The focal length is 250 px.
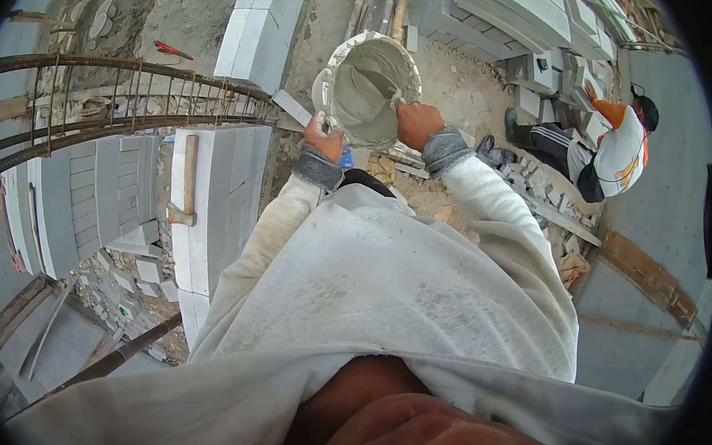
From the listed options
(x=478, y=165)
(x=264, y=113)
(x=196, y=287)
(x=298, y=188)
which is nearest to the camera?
(x=478, y=165)

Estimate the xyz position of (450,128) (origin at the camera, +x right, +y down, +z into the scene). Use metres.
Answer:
(0.158, -0.154, 0.378)

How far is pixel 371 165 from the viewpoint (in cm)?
173.7

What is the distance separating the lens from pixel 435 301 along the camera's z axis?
0.772ft

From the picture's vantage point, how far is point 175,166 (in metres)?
0.639

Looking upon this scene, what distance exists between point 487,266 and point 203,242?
820 mm

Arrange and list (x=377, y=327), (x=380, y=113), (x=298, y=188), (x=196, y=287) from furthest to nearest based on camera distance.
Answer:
(x=196, y=287)
(x=380, y=113)
(x=298, y=188)
(x=377, y=327)

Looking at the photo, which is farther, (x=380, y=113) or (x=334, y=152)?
(x=380, y=113)

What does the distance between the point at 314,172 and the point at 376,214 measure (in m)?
0.132

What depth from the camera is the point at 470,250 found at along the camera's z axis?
308 millimetres

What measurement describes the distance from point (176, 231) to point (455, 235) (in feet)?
2.768

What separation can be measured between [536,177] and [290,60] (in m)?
2.188

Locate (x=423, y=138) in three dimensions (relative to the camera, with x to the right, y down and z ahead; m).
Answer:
(0.115, -0.142, 0.402)

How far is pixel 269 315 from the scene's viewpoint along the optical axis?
0.816 ft

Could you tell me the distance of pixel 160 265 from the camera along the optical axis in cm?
160.4

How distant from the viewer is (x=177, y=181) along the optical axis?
65.5cm

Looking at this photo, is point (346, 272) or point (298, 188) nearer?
point (346, 272)

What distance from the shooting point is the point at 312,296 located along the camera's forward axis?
0.259 meters

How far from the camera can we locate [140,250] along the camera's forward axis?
1385 millimetres

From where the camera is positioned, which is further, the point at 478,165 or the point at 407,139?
the point at 407,139

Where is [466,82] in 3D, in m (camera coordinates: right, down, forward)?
(0.865, -1.064, 1.602)

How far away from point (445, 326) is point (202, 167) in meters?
0.751

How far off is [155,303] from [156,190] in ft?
4.246
